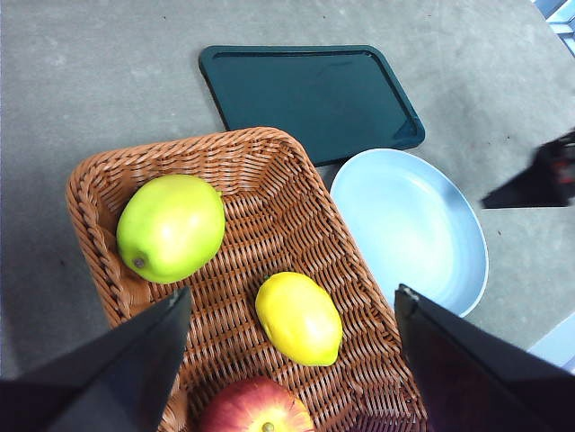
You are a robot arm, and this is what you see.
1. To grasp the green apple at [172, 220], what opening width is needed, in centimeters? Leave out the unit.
7.0
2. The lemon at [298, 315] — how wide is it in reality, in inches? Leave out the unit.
2.2
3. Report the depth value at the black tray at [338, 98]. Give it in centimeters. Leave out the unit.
51.3
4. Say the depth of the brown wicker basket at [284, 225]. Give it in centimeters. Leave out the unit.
38.9
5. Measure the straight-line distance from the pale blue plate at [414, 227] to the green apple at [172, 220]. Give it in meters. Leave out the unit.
0.297
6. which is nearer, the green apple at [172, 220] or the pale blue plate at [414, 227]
green apple
